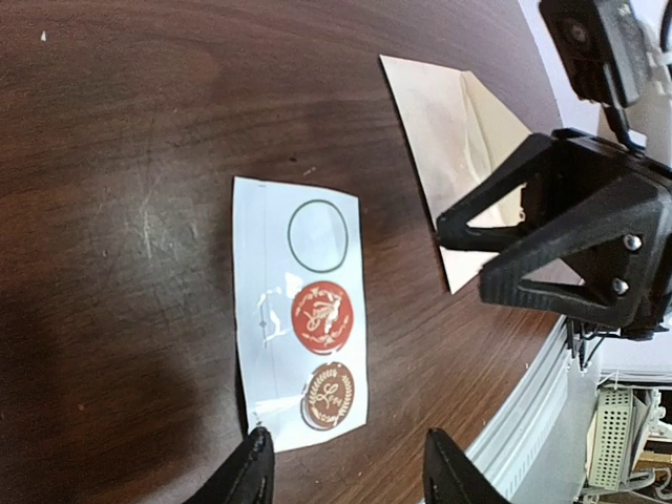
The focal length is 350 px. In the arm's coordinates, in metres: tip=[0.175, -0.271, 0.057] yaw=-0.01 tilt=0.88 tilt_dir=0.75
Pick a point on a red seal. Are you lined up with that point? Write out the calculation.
Red seal: pixel (320, 309)
Spot straight below the gripper: (262, 407)
Gap right in the image ≈ 0.028 m
Gap up in the image ≈ 0.040 m
Image right, in the arm's axes = (cos(yaw), sin(yaw)) = (cos(-0.01), sin(-0.01)) = (1.000, -0.010)
Image up, in the arm's axes = (-sin(yaw), cos(yaw)) = (0.010, 1.000)
Move = gap right × image right + gap up × image up = 0.028 × (1.000, -0.010) + 0.040 × (0.010, 1.000) = (0.028, 0.040) m
Target = tip + move = (0.175, -0.271) + (0.028, 0.040) = (0.203, -0.231) m
Length of the move = √(0.028² + 0.040²) = 0.049 m
Lined up (within 0.02 m)? 0.049 ≥ 0.02, so no
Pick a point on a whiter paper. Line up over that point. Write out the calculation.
Whiter paper: pixel (297, 244)
Spot straight below the gripper: (262, 407)
Gap right in the image ≈ 0.015 m
Gap up in the image ≈ 0.067 m
Image right, in the arm's axes = (cos(yaw), sin(yaw)) = (cos(-0.01), sin(-0.01)) = (1.000, -0.010)
Image up, in the arm's axes = (-sin(yaw), cos(yaw)) = (0.010, 1.000)
Move = gap right × image right + gap up × image up = 0.015 × (1.000, -0.010) + 0.067 × (0.010, 1.000) = (0.016, 0.067) m
Target = tip + move = (0.175, -0.271) + (0.016, 0.067) = (0.191, -0.204) m
Length of the move = √(0.016² + 0.067²) = 0.069 m
Lined up before moving (within 0.02 m)? 0.069 ≥ 0.02, so no
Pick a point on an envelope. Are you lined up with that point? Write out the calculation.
Envelope: pixel (463, 131)
Spot straight below the gripper: (262, 407)
Gap right in the image ≈ 0.158 m
Gap up in the image ≈ 0.175 m
Image right, in the arm's axes = (cos(yaw), sin(yaw)) = (cos(-0.01), sin(-0.01)) = (1.000, -0.010)
Image up, in the arm's axes = (-sin(yaw), cos(yaw)) = (0.010, 1.000)
Move = gap right × image right + gap up × image up = 0.158 × (1.000, -0.010) + 0.175 × (0.010, 1.000) = (0.160, 0.173) m
Target = tip + move = (0.175, -0.271) + (0.160, 0.173) = (0.335, -0.098) m
Length of the move = √(0.160² + 0.173²) = 0.236 m
Lined up (within 0.02 m)? 0.236 ≥ 0.02, so no
